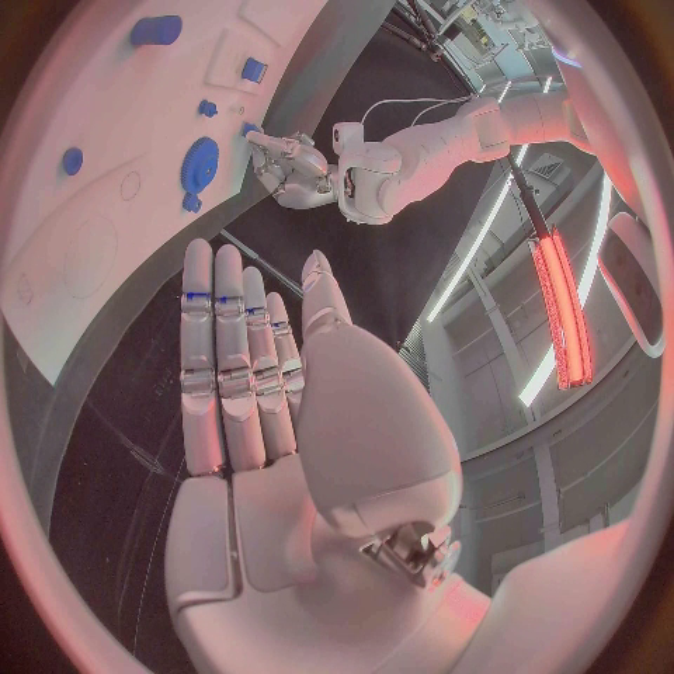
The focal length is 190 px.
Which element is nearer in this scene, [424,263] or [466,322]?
[424,263]

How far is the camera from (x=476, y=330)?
2392 millimetres

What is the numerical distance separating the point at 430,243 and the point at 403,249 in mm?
208

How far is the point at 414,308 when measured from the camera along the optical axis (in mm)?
1330

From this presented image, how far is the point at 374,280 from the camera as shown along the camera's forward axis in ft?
3.934

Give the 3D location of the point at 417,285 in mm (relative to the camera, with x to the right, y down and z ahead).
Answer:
(621, -288, 1249)

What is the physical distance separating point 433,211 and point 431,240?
0.161 m

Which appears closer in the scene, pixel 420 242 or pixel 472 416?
pixel 420 242

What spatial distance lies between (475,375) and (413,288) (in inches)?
80.42

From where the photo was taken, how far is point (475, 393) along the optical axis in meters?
2.218

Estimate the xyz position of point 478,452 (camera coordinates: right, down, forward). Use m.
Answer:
(1.432, 0.906, 1.375)

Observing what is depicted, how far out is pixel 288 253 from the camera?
1065 millimetres

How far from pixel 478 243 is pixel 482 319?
972 millimetres

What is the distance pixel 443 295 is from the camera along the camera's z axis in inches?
89.57

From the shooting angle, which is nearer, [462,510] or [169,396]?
[169,396]

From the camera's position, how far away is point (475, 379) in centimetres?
230.0

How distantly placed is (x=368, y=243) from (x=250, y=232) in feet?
2.301

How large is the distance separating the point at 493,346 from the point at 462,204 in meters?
2.055

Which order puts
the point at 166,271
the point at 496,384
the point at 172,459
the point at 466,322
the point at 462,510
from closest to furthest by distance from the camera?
the point at 166,271, the point at 172,459, the point at 462,510, the point at 496,384, the point at 466,322

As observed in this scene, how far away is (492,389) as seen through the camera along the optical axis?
2035 mm

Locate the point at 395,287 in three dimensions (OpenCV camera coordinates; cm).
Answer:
(44.2, -26.9, 123.4)

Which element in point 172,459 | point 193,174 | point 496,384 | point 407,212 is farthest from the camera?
point 496,384

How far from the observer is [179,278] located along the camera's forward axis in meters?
0.648
